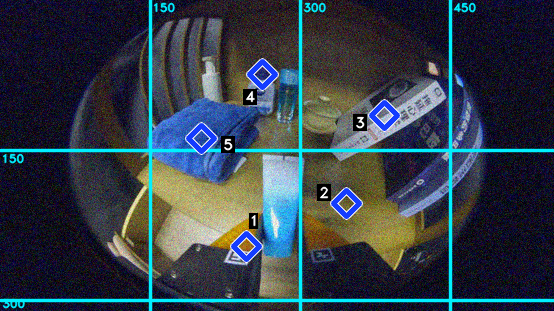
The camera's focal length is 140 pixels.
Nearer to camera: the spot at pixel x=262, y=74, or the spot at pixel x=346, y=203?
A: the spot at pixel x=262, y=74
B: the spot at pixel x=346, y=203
B
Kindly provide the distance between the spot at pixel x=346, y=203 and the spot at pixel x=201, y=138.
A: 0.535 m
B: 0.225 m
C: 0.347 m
B
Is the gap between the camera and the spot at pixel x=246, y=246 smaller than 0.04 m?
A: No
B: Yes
A
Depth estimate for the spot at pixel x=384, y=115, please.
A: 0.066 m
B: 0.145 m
B
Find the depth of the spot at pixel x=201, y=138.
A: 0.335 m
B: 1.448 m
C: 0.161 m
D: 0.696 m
C
